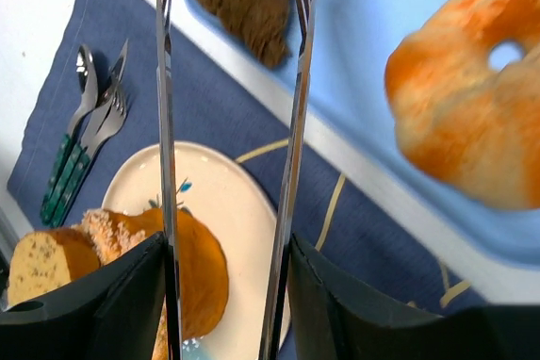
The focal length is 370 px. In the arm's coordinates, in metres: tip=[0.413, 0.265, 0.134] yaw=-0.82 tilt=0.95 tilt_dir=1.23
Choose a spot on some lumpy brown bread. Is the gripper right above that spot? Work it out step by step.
Lumpy brown bread: pixel (470, 120)
Where the gripper would land: (324, 213)
Offset right in the image ≈ 0.082 m
Offset up in the image ≈ 0.051 m
Image right, in the arm's axes = (cos(yaw), sin(yaw)) = (cos(-0.82), sin(-0.82)) = (0.682, -0.731)
Image up, in the arm's axes = (-sin(yaw), cos(yaw)) = (0.731, 0.682)
Move = offset right × image right + offset up × image up = 0.082 × (0.682, -0.731) + 0.051 × (0.731, 0.682) = (0.093, -0.025) m
Goal = tip + move = (0.413, 0.265) + (0.093, -0.025) = (0.506, 0.240) m
Distance to move = √(0.093² + (-0.025)²) = 0.096 m
Lined up (within 0.02 m)? 0.096 ≥ 0.02, so no
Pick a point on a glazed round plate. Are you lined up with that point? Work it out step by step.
Glazed round plate: pixel (220, 195)
Where the gripper would land: (324, 213)
Offset right in the image ≈ -0.082 m
Offset up in the image ≈ 0.008 m
Image right, in the arm's axes = (cos(yaw), sin(yaw)) = (cos(-0.82), sin(-0.82)) = (0.682, -0.731)
Image up, in the arm's axes = (-sin(yaw), cos(yaw)) = (0.731, 0.682)
Move = offset right × image right + offset up × image up = -0.082 × (0.682, -0.731) + 0.008 × (0.731, 0.682) = (-0.050, 0.065) m
Goal = tip + move = (0.413, 0.265) + (-0.050, 0.065) = (0.363, 0.330) m
Distance to move = √((-0.050)² + 0.065²) = 0.082 m
Lined up (within 0.02 m)? 0.082 ≥ 0.02, so no
